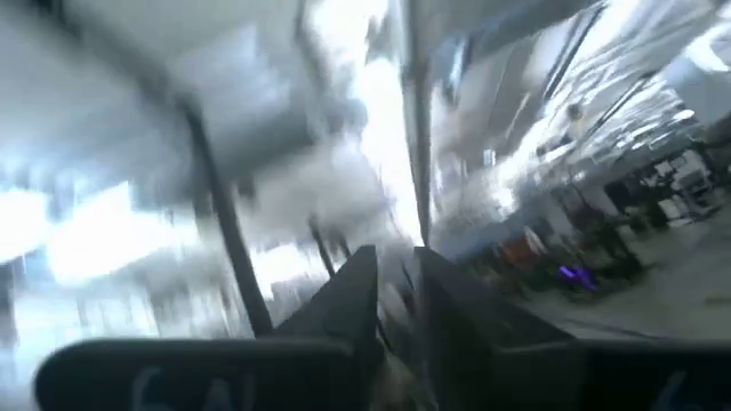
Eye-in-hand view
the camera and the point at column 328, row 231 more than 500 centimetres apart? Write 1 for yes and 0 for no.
0
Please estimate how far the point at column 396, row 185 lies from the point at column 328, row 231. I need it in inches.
33.9 inches or so.
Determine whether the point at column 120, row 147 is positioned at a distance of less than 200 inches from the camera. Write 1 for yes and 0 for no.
1
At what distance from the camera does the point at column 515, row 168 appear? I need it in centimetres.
The camera is 399.1 centimetres from the point at column 515, row 168.
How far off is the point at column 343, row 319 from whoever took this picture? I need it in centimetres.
About 6.5 centimetres.
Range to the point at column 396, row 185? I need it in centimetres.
It's about 388.6 centimetres away.
